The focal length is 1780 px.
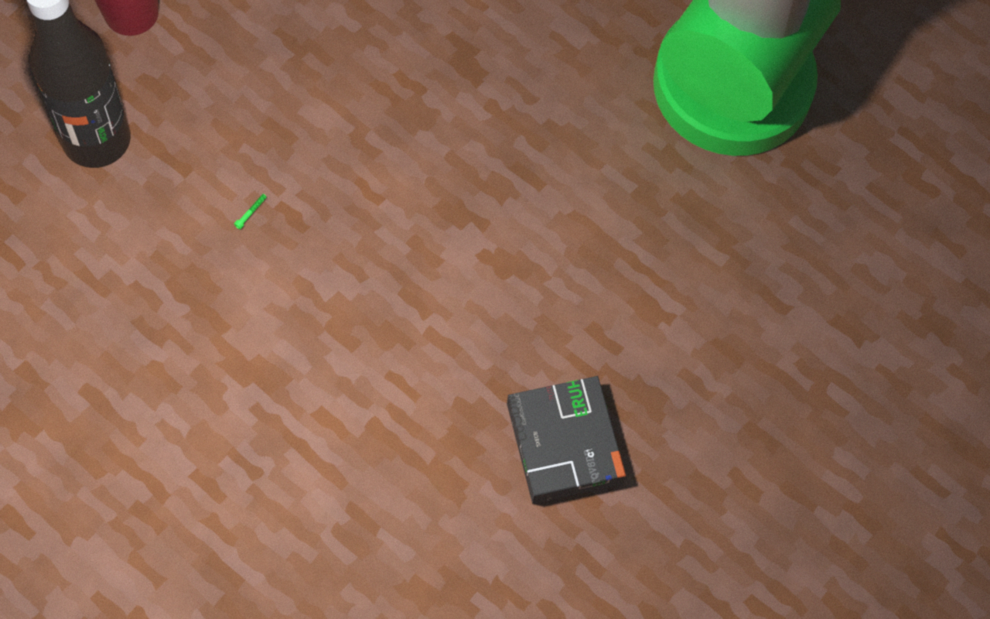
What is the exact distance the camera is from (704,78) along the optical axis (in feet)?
4.884

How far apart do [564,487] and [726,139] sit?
344 mm

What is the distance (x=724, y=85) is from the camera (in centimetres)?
147.9

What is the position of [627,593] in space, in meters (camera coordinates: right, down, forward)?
(0.105, 0.224, 1.407)

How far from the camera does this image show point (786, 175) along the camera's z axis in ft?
5.109

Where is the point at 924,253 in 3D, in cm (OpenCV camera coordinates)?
(37.1, -4.8, 153.3)

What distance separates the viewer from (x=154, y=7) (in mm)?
1567

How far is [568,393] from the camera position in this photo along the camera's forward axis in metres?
1.445

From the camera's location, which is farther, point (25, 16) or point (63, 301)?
point (25, 16)

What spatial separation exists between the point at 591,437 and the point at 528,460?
5.5cm

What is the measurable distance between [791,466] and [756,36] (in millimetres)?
350

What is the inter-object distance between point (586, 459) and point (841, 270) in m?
0.289

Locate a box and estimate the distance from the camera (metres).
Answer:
(565, 439), 1.430 metres

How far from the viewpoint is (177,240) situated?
59.45 inches

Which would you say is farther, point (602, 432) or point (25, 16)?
point (25, 16)

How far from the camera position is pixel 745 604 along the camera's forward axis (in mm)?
1407

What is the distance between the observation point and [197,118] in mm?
1556
